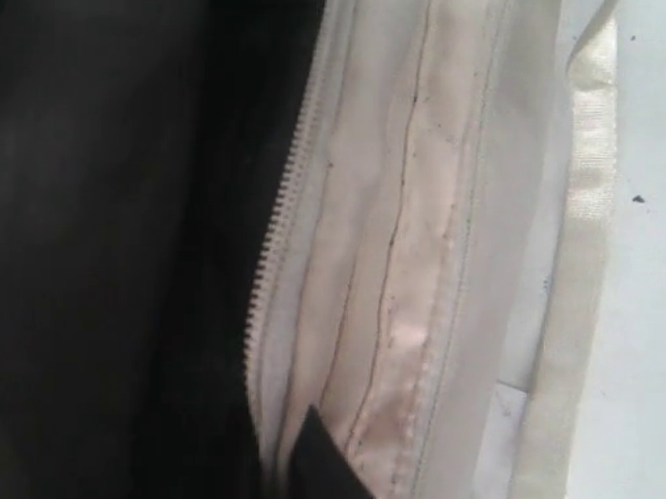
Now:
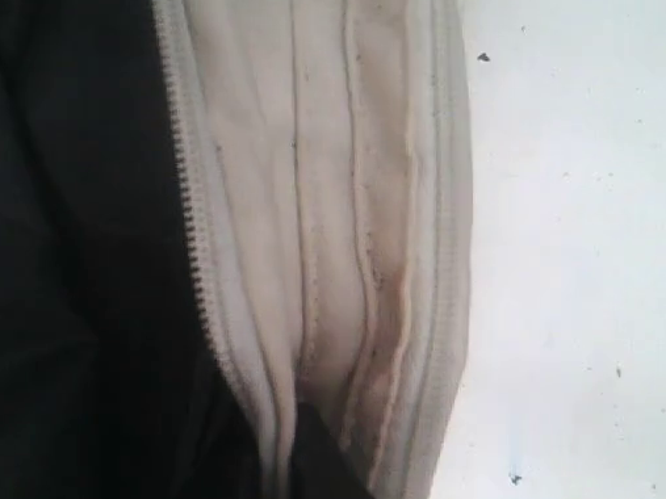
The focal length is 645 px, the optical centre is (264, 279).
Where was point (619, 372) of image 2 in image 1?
out of view
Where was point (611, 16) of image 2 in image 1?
out of view
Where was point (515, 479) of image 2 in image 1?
out of view
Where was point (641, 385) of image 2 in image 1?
out of view
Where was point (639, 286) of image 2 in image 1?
out of view
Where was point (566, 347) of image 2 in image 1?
out of view
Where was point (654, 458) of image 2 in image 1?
out of view
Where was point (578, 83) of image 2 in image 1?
out of view
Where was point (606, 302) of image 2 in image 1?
out of view
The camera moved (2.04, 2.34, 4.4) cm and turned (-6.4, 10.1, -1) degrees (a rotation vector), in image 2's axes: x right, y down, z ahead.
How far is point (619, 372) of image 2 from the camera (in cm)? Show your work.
Match in image 1: out of view, so can't triangulate
Depth by eye: about 23.2 cm
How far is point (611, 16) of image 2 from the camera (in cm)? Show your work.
Match in image 1: out of view, so can't triangulate
Depth by eye: about 25.0 cm
